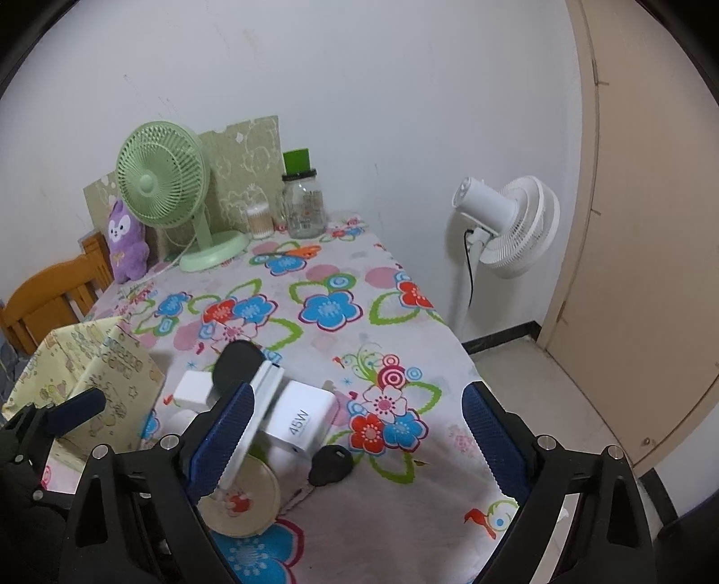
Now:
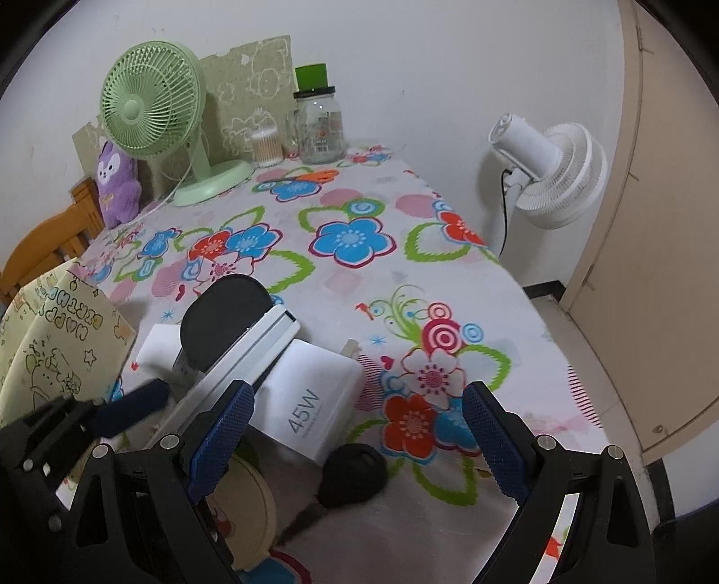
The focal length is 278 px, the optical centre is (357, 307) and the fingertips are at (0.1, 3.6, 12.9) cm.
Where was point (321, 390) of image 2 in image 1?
[310, 410]
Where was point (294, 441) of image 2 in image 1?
[293, 440]
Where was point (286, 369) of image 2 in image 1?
[285, 397]
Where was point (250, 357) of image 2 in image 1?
[260, 393]
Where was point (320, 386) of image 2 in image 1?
[309, 407]
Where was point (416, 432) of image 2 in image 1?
[372, 438]
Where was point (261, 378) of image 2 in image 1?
[269, 405]
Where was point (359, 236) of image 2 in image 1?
[335, 307]
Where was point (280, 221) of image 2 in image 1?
[275, 293]
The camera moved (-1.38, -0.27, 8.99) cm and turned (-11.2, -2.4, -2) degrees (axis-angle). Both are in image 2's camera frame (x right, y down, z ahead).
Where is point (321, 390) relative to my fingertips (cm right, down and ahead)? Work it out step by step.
Match in image 1: (310, 410)
Lens distortion: too large to triangulate
Depth ≈ 13.2 cm
Right of the camera ≈ -1.8 cm
Down from the camera ≈ 4.1 cm
Offset = (right, down, depth) - fingertips = (-1.8, 4.1, 13.2) - (0.1, 3.6, 12.9) = (-1.9, 0.5, 0.3) cm
Would closing now pinch that exact spot? yes
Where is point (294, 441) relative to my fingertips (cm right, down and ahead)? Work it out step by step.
Match in image 1: (293, 440)
Lens distortion: too large to triangulate
Depth ≈ 11.5 cm
Right of the camera ≈ -2.9 cm
Down from the camera ≈ 6.2 cm
Offset = (right, down, depth) - fingertips = (-2.9, 6.2, 11.5) - (0.1, 3.6, 12.9) = (-3.0, 2.6, -1.4) cm
Would closing now pinch that exact spot? no
